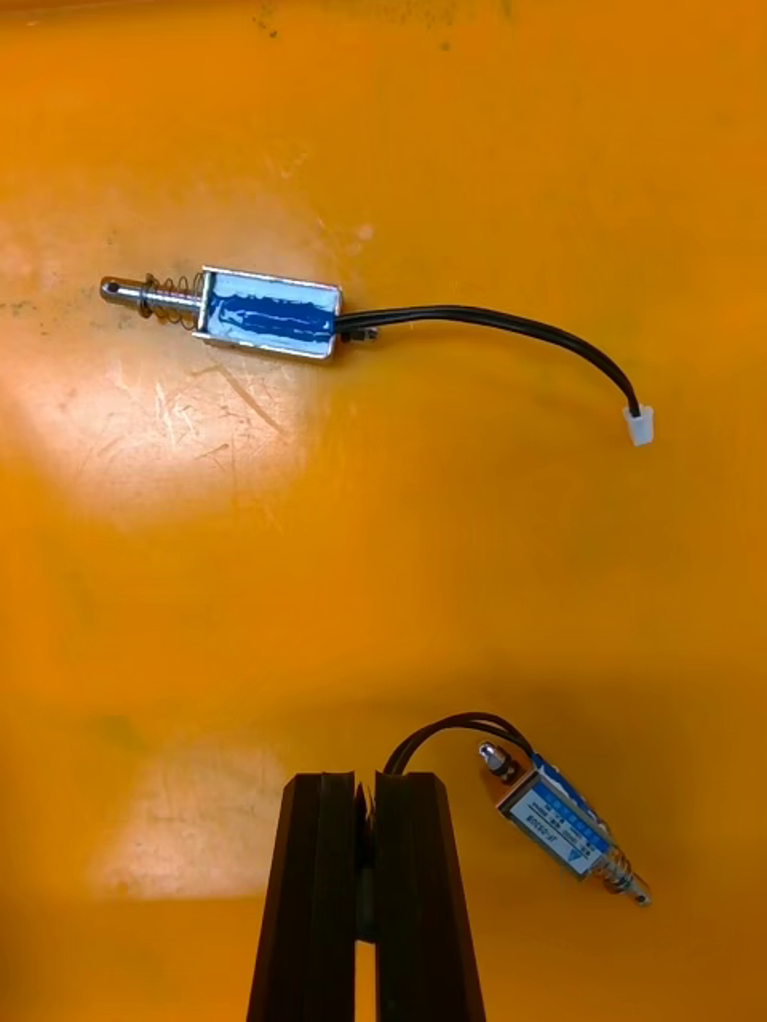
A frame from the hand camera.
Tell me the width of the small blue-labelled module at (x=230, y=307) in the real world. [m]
Approximately 0.015 m.

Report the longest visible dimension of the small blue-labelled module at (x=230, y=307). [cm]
It's 2.9 cm long.

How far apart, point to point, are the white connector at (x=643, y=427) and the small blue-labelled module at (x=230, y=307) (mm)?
That's roughly 95 mm.

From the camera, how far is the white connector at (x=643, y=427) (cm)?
I'd say 14.2 cm.

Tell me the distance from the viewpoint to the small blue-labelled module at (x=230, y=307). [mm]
Depth: 133 mm.

